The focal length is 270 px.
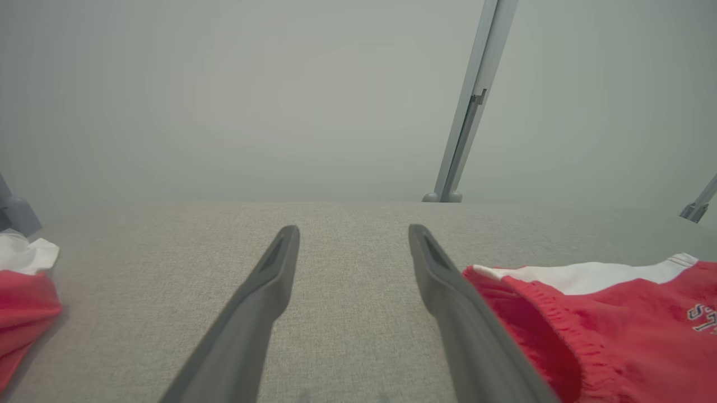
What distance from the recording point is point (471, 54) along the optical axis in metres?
0.580

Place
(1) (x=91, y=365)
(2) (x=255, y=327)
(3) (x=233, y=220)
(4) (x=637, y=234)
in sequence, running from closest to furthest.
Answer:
(2) (x=255, y=327), (1) (x=91, y=365), (3) (x=233, y=220), (4) (x=637, y=234)

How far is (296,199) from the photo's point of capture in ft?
2.242

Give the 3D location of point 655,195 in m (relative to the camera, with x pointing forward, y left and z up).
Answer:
(0.890, -1.010, 0.060)

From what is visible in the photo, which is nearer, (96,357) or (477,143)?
(96,357)

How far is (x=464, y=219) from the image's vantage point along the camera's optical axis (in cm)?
38.5

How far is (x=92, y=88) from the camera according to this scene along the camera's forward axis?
1.578 ft

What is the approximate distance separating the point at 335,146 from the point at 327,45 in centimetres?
20.2

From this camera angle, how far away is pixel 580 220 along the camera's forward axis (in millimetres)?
418

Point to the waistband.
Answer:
[538,319]

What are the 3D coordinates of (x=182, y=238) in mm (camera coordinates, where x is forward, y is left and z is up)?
(296, 193, -27)

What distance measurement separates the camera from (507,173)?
0.764m

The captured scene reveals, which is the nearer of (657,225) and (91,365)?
(91,365)

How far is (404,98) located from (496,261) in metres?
0.434

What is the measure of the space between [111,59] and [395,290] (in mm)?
626

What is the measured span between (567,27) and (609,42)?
12.9cm

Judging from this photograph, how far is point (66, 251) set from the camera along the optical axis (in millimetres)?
267

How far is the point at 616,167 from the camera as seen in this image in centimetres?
80.1
